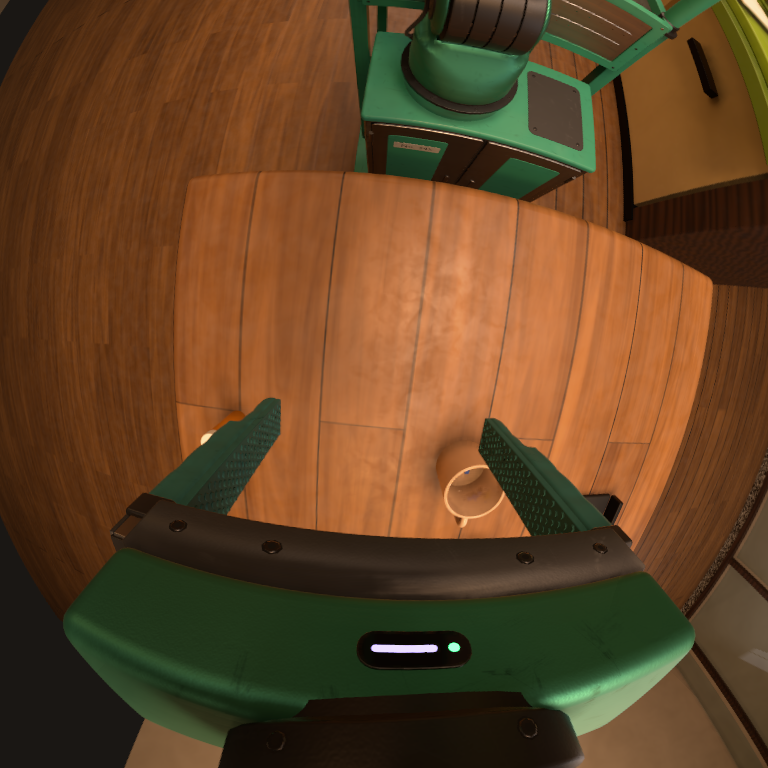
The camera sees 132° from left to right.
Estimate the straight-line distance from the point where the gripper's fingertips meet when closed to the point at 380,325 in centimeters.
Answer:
27.9

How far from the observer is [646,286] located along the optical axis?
0.449 metres

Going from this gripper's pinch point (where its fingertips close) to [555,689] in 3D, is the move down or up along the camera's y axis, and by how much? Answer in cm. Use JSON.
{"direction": "down", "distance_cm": 2.2}

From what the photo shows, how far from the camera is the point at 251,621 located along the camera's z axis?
44mm

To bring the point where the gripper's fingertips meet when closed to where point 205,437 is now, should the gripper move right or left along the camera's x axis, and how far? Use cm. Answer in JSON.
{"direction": "left", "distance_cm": 23.6}

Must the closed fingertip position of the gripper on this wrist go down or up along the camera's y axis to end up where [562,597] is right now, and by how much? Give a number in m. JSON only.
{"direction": "down", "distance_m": 0.018}

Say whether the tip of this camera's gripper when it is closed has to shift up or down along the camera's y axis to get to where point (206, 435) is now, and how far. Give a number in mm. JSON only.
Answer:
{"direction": "down", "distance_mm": 41}

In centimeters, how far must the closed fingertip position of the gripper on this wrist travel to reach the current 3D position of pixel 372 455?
31.9

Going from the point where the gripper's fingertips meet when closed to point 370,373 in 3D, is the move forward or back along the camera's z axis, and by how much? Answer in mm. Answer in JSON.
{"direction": "forward", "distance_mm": 274}

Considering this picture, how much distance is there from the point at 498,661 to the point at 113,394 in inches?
72.54

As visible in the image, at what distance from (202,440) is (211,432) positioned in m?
0.018

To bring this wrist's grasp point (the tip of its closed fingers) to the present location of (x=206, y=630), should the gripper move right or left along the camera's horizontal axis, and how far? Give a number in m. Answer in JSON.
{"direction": "left", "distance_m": 0.028}

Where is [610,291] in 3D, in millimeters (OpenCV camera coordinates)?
(378, -154, 453)

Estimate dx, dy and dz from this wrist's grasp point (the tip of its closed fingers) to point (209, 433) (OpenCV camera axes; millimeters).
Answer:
(-229, 38, 189)

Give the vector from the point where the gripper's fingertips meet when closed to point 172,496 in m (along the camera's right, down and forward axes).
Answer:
(-0.067, 0.009, -0.119)

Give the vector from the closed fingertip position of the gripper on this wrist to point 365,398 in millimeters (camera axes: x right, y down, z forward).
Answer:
(-26, -6, 283)

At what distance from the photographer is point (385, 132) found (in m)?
0.435

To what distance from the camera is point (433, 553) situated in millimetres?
69

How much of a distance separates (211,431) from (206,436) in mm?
10

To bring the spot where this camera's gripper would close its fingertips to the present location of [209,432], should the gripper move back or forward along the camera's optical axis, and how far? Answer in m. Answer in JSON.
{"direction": "forward", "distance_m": 0.192}
